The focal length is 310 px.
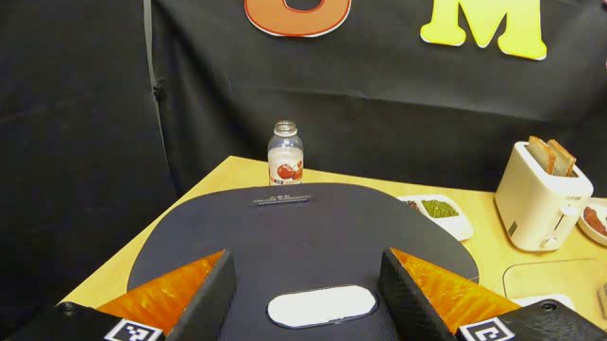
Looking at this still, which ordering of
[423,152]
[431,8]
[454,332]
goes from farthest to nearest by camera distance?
[423,152] → [431,8] → [454,332]

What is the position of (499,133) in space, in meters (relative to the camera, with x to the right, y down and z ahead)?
(0.482, -0.089, 0.623)

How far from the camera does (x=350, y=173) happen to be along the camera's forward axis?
2.491 ft

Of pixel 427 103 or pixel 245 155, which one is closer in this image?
pixel 427 103

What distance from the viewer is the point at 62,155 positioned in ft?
1.808

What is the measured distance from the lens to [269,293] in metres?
0.151

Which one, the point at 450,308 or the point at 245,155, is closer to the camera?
the point at 450,308

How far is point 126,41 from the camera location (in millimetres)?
598

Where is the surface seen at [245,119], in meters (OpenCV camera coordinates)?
(-0.147, -0.144, 0.744)

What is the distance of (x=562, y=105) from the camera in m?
0.540

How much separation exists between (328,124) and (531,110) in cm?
51.9

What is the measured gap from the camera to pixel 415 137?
679 mm

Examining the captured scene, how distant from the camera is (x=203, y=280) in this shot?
120 millimetres

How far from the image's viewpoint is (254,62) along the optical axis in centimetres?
67.6

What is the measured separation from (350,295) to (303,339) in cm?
4.0

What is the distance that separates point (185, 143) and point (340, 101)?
0.475m

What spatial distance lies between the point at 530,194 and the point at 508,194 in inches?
3.57

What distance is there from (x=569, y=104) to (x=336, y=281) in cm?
80.1

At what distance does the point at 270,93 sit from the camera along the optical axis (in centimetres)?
70.1

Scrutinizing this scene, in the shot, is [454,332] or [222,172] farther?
[222,172]

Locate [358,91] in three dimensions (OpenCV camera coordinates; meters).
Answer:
(0.125, -0.204, 0.657)

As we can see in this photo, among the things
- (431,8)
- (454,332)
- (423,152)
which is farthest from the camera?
(423,152)

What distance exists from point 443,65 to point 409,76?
3.41 inches
